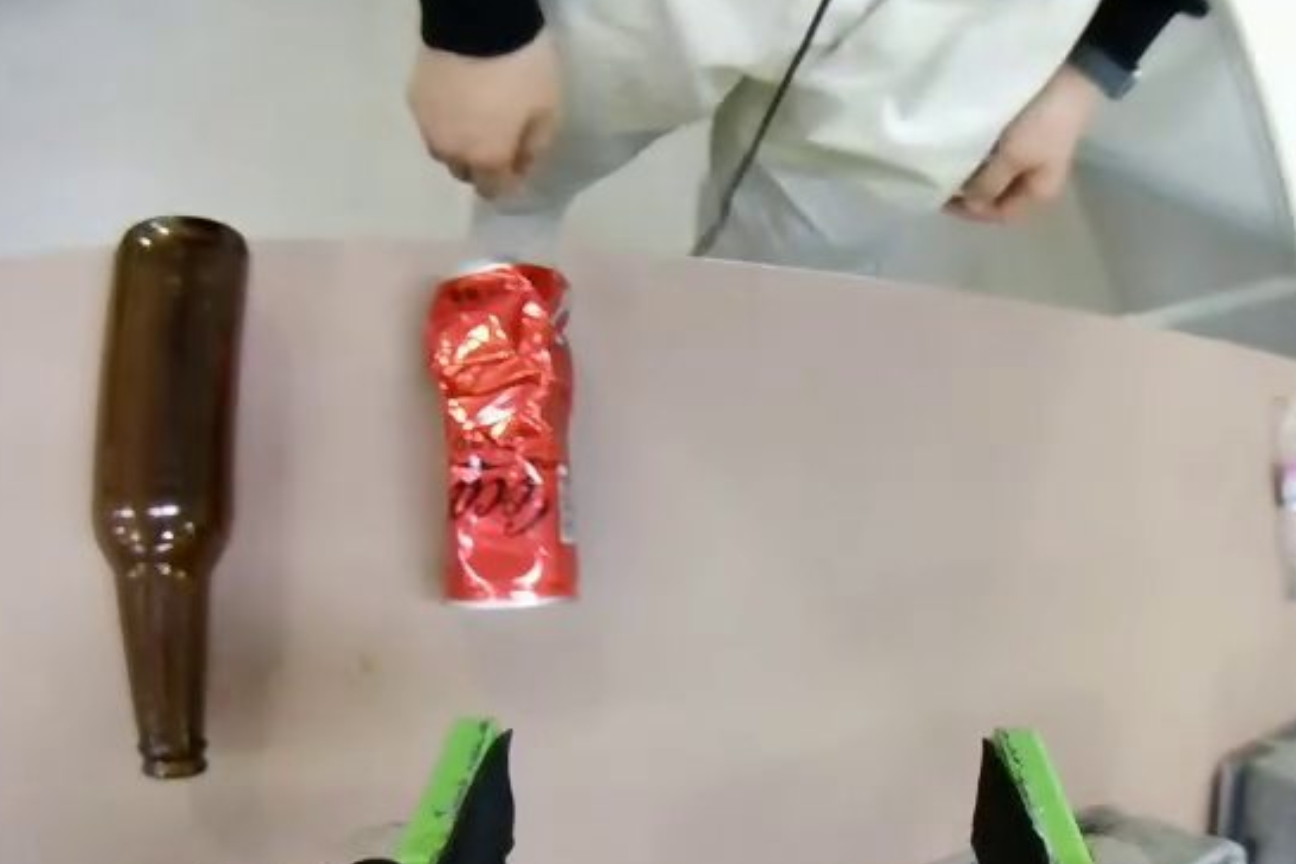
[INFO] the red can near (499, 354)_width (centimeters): 4.4
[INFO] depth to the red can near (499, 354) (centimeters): 30.4
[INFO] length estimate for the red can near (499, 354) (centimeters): 12.7
